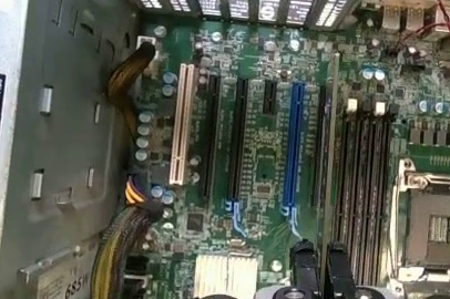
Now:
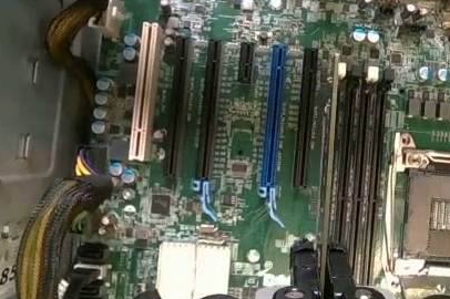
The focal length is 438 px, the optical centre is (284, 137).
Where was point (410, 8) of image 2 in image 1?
[411, 50]
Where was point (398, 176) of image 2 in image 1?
[401, 195]
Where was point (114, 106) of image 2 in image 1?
[154, 136]
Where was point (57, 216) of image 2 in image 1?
[124, 238]
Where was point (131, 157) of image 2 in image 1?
[171, 182]
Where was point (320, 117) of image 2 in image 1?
[333, 145]
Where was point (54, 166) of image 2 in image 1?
[107, 191]
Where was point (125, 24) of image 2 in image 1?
[163, 64]
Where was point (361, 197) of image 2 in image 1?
[370, 214]
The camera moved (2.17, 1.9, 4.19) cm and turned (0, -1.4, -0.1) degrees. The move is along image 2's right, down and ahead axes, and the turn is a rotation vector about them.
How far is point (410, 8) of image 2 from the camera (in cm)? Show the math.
In image 1: (411, 50)
Lens distortion: small
Corrected for the turn = (411, 50) rotated by (0, 1.4, 0.1) degrees = (423, 50)
Shift in y = 50 - 8 = 42 px
Pixels from centre = 50 - 137 = -87 px
Depth = (focal length * move down - pixels from centre * move ahead) / shift = (438 * 1.9 - (-87) * 4.19) / 42 = (832.2 - (-364.53)) / 42 = 1196.73 / 42 = 28.5 cm
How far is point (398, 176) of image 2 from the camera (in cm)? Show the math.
In image 1: (401, 195)
Lens distortion: small
Corrected for the turn = (401, 195) rotated by (0, 1.4, 0.1) degrees = (412, 196)
Shift in y = 196 - 176 = 20 px
Pixels from centre = 196 - 137 = 59 px
Depth = (focal length * move down - pixels from centre * move ahead) / shift = (438 * 1.9 - 59 * 4.19) / 20 = (832.2 - 247.21) / 20 = 584.99 / 20 = 29.2 cm
